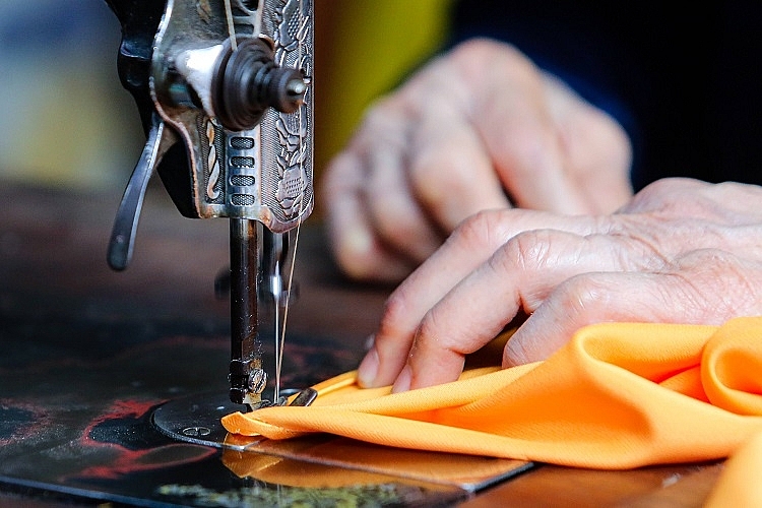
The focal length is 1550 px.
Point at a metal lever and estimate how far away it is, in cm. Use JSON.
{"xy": [135, 196], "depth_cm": 41.6}
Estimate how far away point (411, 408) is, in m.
0.429
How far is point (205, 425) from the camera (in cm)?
44.8
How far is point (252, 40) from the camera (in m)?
0.434
